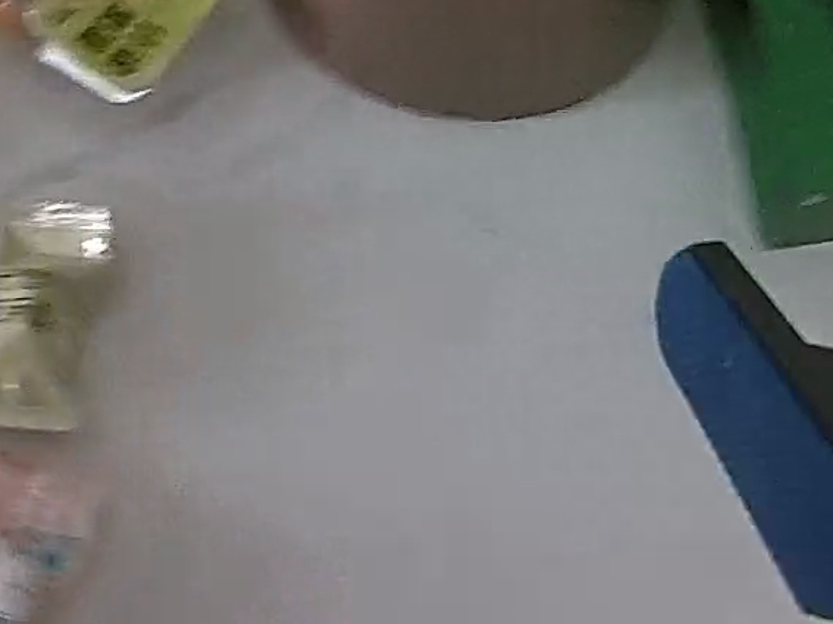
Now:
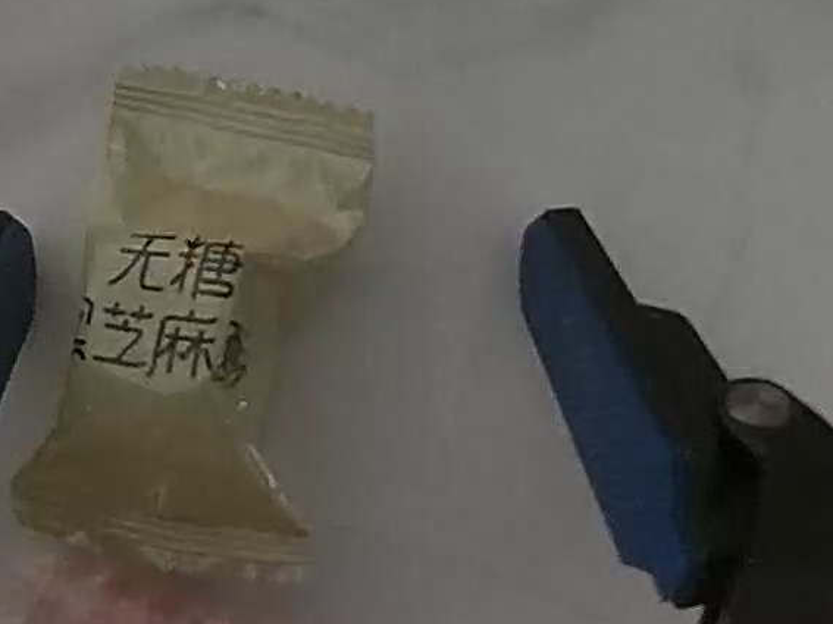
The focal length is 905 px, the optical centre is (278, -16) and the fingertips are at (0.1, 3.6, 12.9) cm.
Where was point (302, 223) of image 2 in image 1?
[74, 258]
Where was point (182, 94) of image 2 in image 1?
[34, 212]
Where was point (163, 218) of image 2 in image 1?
[16, 262]
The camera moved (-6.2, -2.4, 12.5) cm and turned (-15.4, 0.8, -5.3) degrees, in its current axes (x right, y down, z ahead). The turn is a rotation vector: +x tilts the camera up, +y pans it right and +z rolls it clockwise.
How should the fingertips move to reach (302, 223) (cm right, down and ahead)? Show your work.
Same point in image 1: (74, 258)
Lens distortion: noticeable, but triangulation still works here
Corrected for the turn = (74, 258) rotated by (15.4, -0.8, 5.3) degrees = (57, -12)
Disparity in x = 57 − 302 = -245 px
Pixels from centre = 57 − 278 = -221 px
Depth = (focal length × move right − pixels from centre × move ahead) ÷ disparity = (905 × (-6.2) − (-221) × 12.5) ÷ (-245) = (-5611 − (-2762.5)) ÷ (-245) = -2848.5 ÷ (-245) = 11.6 cm
Right of the camera = (x − centre x) × depth ÷ focal length = (302 − 278) × 11.6 ÷ 905 = 0.3 cm
Down from the camera = (y − centre y) × depth ÷ focal length = (223 − (-16)) × 11.6 ÷ 905 = 3.1 cm
From the fingertips = (right, down, depth) − fingertips = (0.3, 3.1, 11.6) − (0.1, 3.6, 12.9) = (0.2, -0.5, -1.3) cm
Is that point where the fingertips would close? yes
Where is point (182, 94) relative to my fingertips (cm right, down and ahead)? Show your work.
Same point in image 1: (34, 212)
Lens distortion: too large to triangulate
Depth by eye ≈ 13.0 cm
Right of the camera = (x − centre x) × depth ÷ focal length = (182 − 278) × 13.0 ÷ 905 = -1.4 cm
Down from the camera = (y − centre y) × depth ÷ focal length = (94 − (-16)) × 13.0 ÷ 905 = 1.6 cm
From the fingertips = (right, down, depth) − fingertips = (-1.4, 1.6, 13.0) − (0.1, 3.6, 12.9) = (-1.5, -2.0, 0.1) cm
Is that point where the fingertips would close? no
